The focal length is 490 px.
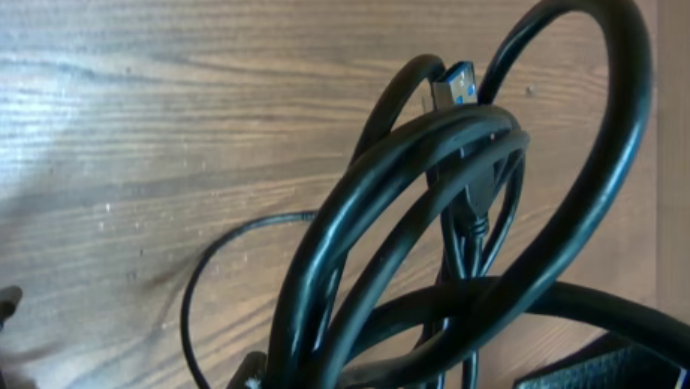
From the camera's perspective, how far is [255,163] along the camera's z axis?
1.074 ft

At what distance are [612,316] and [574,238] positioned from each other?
24 millimetres

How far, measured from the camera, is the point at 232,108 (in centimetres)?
31.4

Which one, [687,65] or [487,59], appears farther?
[687,65]

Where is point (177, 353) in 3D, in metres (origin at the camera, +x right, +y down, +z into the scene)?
(-0.105, 0.099, 0.291)

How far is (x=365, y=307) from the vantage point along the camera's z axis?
8.9 centimetres

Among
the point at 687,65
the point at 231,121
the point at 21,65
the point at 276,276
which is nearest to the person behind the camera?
the point at 21,65

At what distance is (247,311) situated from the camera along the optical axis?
326 mm

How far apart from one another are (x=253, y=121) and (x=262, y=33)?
60 millimetres

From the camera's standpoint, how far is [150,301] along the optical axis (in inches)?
10.97

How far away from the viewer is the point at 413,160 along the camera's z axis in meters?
0.096

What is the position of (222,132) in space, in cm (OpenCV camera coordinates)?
(-8.0, -4.0, 30.9)

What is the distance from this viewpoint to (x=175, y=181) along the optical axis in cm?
28.8

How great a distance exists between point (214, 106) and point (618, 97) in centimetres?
25.8

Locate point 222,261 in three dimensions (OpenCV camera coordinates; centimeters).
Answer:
(-8.1, 4.4, 31.2)

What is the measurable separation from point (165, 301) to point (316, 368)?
231 mm

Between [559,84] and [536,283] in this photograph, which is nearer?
[536,283]

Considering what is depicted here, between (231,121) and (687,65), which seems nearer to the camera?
(231,121)

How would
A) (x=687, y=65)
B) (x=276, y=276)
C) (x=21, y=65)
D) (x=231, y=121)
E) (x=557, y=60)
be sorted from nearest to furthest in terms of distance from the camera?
(x=21, y=65) < (x=231, y=121) < (x=276, y=276) < (x=557, y=60) < (x=687, y=65)

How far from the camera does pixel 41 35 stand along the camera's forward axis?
0.236 meters

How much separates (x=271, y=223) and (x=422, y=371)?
24.9cm

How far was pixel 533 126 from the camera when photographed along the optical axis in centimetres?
58.6

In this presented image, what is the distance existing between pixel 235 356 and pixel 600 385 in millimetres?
211
